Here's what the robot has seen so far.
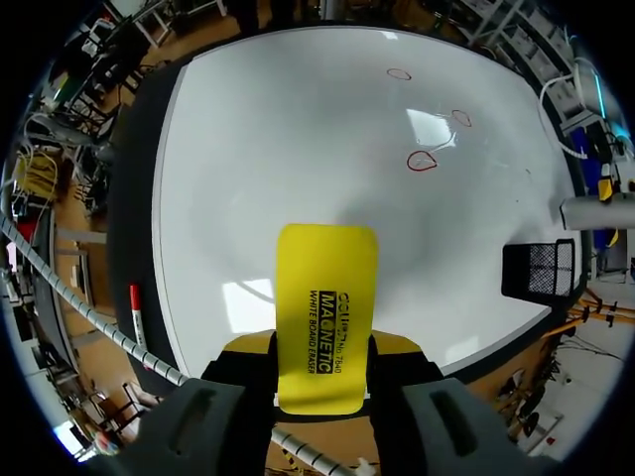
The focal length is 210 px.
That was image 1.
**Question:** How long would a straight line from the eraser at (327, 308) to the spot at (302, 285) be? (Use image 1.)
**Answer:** 0.015 m

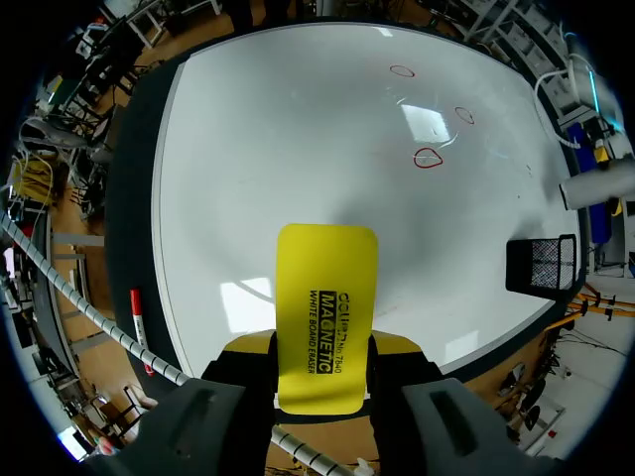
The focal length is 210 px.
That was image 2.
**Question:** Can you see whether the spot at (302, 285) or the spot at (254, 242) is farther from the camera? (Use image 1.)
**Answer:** the spot at (254, 242)

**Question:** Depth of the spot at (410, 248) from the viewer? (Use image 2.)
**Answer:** 0.206 m

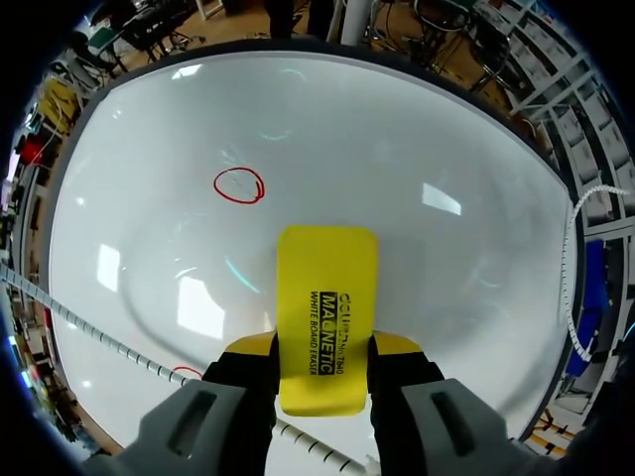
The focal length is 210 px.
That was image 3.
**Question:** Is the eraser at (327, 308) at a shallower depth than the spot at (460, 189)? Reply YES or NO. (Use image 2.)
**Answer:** YES

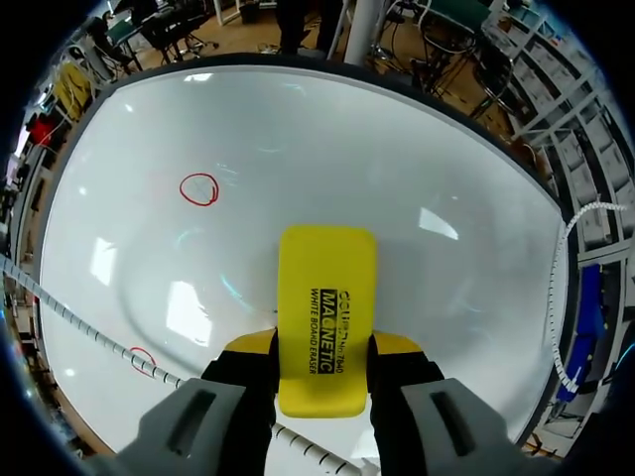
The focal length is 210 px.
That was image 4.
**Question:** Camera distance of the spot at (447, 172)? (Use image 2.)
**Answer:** 0.209 m

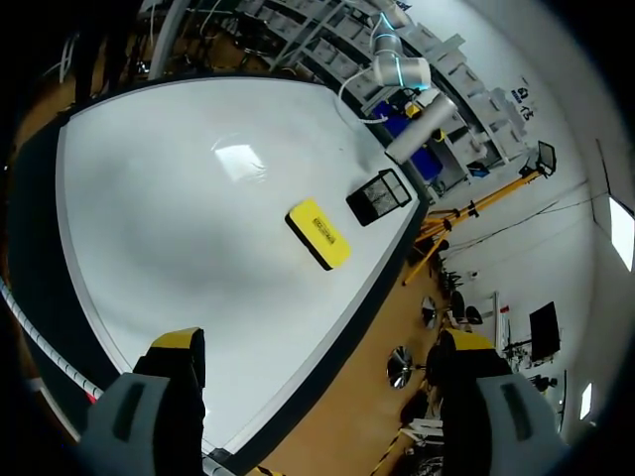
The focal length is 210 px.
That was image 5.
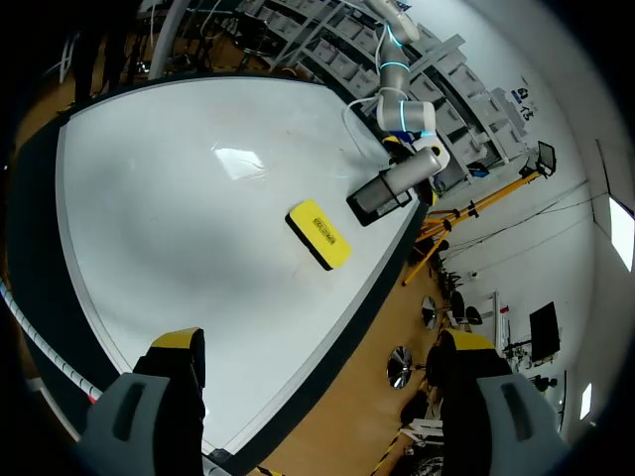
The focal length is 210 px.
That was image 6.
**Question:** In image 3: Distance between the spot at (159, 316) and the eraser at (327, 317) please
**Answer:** 0.127 m

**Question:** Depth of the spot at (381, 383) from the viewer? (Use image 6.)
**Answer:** 1.244 m

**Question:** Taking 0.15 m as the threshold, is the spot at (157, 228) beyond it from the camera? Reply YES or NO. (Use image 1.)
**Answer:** YES

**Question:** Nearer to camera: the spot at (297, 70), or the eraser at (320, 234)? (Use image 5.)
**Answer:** the eraser at (320, 234)

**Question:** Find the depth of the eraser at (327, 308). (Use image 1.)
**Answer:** 0.089 m

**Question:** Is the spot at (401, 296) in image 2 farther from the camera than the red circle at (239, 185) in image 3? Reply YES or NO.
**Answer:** YES

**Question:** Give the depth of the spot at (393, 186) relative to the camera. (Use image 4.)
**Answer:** 0.144 m

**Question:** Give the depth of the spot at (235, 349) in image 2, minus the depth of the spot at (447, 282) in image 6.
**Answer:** -2.283 m

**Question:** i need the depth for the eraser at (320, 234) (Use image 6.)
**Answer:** 0.312 m

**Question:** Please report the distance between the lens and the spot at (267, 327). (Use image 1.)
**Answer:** 0.206 m

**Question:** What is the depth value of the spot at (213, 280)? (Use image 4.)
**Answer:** 0.121 m

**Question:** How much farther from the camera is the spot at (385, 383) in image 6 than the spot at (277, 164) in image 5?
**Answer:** 0.916 m

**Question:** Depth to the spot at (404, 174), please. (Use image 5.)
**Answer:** 0.721 m

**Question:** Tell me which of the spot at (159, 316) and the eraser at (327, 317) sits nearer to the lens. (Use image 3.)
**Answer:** the eraser at (327, 317)

